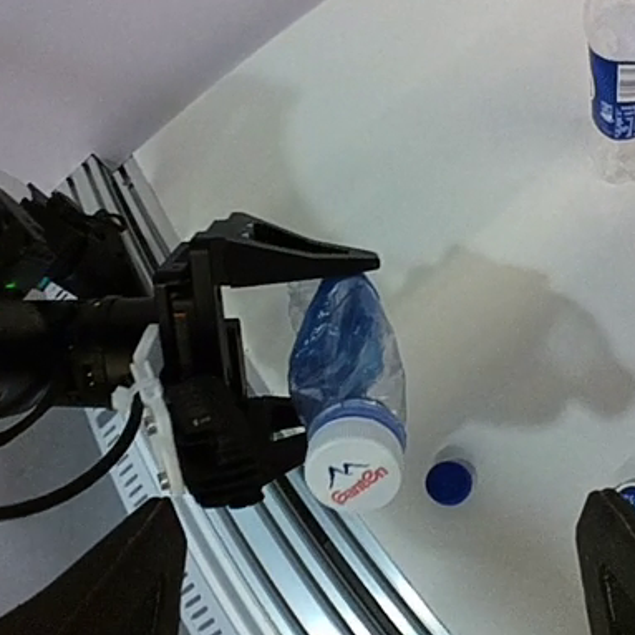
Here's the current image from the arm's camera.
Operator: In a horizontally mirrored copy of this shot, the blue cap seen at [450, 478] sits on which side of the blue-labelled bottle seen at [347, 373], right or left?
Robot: left
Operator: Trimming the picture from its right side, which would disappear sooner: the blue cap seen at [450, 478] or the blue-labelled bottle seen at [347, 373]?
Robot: the blue cap
